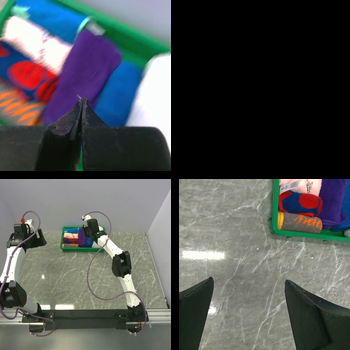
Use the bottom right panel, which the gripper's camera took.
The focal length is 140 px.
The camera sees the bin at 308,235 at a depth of 37.0 cm.
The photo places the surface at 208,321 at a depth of 35.2 cm.
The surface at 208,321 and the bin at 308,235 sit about 34.5 cm from each other.
